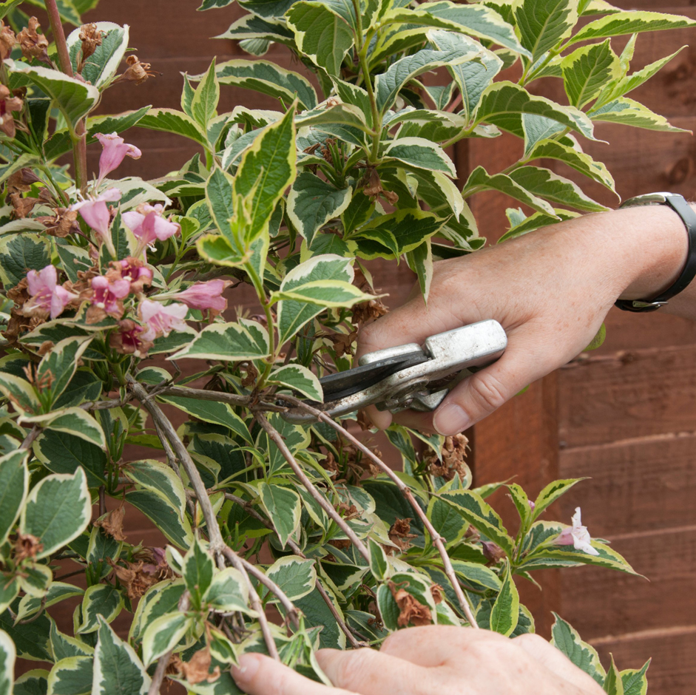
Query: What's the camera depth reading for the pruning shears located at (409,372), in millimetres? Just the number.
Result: 557
